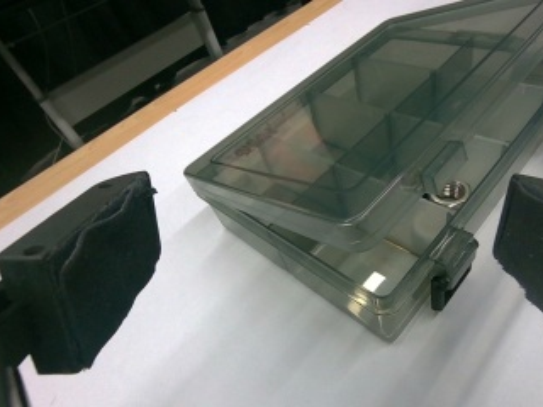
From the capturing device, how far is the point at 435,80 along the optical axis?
217mm

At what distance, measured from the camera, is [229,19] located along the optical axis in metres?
2.067

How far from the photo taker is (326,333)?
6.61 inches

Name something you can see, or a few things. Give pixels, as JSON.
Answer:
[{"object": "organizer box", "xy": [382, 161]}]

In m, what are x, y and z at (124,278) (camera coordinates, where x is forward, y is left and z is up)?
(0.081, 0.031, -0.016)

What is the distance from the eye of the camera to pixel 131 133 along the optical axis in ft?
1.368

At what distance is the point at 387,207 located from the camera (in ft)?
0.423

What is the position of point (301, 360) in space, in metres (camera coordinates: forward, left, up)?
(0.163, -0.014, -0.070)

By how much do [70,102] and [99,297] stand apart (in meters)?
1.699

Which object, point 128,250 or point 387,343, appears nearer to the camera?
point 128,250

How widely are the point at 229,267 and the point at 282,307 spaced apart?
4.4 cm

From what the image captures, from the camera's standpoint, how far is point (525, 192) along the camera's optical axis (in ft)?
0.260

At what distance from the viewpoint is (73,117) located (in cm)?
156.7

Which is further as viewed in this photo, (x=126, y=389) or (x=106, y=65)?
(x=106, y=65)

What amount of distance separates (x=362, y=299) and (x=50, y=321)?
100 millimetres

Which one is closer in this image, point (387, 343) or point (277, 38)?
point (387, 343)

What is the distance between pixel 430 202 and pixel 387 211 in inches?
1.26

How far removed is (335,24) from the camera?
0.423 meters
